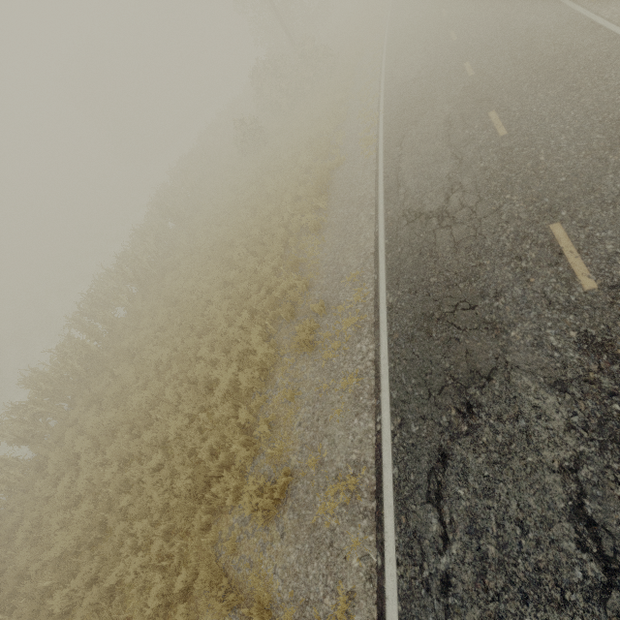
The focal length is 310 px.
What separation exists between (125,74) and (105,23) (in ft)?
39.5

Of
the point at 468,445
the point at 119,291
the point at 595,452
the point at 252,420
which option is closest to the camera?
the point at 595,452

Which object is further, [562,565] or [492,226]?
[492,226]

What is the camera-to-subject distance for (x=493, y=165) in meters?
8.21

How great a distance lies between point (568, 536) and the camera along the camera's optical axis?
3705mm

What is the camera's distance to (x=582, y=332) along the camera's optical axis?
4875mm

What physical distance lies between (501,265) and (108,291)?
1874 cm

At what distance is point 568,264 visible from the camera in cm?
562

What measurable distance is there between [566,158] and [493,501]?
755 centimetres

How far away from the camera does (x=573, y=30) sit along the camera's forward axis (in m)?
10.3

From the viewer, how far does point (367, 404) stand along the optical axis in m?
6.25

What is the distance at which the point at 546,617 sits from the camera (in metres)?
3.44

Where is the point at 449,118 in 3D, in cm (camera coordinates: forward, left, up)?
(1076, -486, 664)

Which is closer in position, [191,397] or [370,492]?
[370,492]

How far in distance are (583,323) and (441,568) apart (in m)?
4.24

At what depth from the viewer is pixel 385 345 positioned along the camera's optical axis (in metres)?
6.73

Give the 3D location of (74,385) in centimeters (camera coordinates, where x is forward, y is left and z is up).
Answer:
(1329, 1011, -322)

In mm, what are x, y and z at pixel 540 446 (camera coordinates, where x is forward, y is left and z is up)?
(4328, -3212, -1900)

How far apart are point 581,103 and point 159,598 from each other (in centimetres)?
1475

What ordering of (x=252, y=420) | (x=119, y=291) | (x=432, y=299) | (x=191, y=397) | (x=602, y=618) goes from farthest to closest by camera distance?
1. (x=119, y=291)
2. (x=191, y=397)
3. (x=252, y=420)
4. (x=432, y=299)
5. (x=602, y=618)

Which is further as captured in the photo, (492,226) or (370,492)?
(492,226)

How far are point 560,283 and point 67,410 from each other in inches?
684
